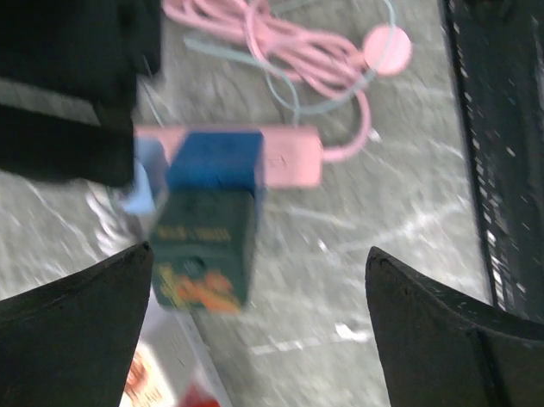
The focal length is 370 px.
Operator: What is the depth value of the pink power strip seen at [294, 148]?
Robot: 290 mm.
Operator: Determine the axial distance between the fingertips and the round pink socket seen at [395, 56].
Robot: 195 mm.
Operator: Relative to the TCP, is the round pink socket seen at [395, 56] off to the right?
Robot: Yes.
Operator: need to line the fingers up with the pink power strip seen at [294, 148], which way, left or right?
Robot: Right.
